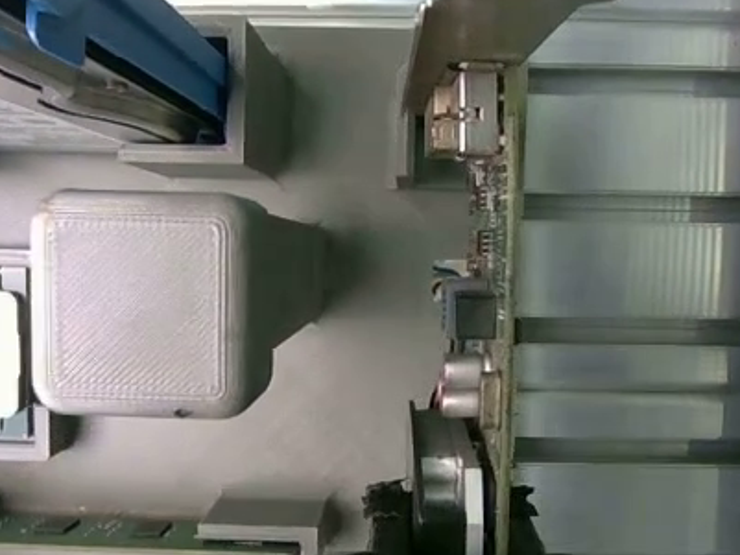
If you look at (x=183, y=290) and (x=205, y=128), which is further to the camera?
(x=205, y=128)

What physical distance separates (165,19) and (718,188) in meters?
0.172

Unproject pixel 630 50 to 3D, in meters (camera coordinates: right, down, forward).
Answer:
(0.082, -0.071, 0.226)

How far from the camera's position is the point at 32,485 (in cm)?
23.8

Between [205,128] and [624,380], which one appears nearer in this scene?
[205,128]

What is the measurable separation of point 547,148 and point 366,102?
2.32 inches

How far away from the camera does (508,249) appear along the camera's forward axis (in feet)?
0.398

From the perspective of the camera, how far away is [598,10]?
8.90 inches

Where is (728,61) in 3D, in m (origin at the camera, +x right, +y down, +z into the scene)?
(0.112, -0.068, 0.223)

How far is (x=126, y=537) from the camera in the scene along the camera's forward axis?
0.217 meters

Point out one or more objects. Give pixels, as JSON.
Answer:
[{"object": "gpu", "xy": [488, 242]}]

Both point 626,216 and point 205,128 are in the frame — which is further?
point 626,216

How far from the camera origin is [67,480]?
0.779 feet

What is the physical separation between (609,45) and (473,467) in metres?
0.158

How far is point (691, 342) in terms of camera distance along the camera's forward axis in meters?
0.228

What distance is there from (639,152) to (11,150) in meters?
0.193

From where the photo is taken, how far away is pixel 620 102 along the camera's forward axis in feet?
0.743

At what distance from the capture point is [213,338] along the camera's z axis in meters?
0.090
